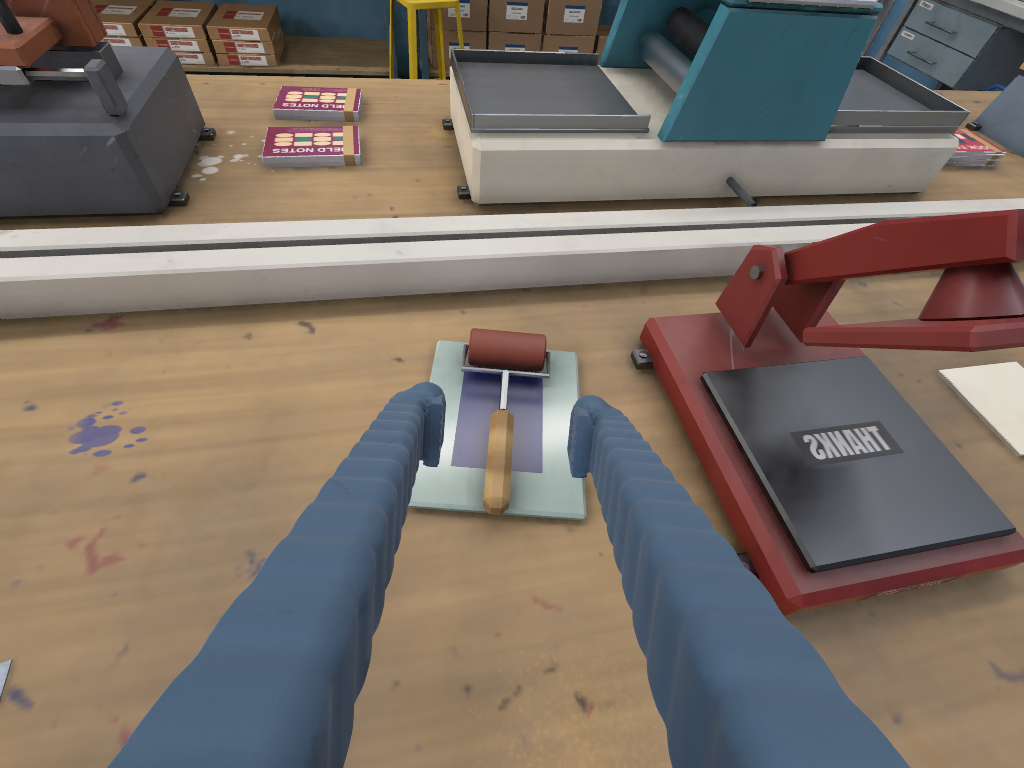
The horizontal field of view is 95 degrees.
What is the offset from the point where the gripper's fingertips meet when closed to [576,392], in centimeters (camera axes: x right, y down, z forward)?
(7.2, -1.9, 19.8)

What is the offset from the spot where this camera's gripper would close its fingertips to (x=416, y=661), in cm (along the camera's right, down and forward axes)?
(-6.7, 17.5, 4.1)

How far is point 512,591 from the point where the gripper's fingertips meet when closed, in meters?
0.16

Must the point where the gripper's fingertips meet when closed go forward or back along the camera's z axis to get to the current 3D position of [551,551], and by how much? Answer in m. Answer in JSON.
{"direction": "forward", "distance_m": 0.100}

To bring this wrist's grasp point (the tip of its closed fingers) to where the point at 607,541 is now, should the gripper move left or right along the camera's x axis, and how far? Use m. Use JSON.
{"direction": "right", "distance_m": 0.087}

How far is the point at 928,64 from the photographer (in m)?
2.55

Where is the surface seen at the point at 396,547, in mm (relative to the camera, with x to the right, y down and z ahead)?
(-39, 55, 159)

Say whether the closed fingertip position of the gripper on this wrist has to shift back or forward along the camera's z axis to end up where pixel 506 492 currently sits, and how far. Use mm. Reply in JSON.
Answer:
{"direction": "forward", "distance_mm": 94}

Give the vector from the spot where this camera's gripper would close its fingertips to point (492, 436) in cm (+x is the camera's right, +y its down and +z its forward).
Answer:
(-1.5, 2.0, 12.7)

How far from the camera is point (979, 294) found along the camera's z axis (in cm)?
30.5

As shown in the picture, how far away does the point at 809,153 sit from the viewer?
75.4cm

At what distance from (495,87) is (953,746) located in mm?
914

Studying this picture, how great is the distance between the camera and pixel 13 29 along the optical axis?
51.6 cm

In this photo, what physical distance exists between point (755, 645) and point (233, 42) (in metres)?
3.45

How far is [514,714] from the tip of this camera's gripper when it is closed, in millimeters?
205

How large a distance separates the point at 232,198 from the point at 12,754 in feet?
2.12

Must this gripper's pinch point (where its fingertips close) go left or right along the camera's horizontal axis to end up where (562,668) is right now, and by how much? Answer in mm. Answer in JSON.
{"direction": "right", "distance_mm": 40}

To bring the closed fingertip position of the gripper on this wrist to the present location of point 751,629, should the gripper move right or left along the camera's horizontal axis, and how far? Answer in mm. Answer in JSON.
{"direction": "right", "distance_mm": 48}

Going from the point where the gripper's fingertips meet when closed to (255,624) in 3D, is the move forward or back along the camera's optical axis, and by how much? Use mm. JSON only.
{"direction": "back", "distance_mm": 224}

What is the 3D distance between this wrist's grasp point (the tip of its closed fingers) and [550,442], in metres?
0.16
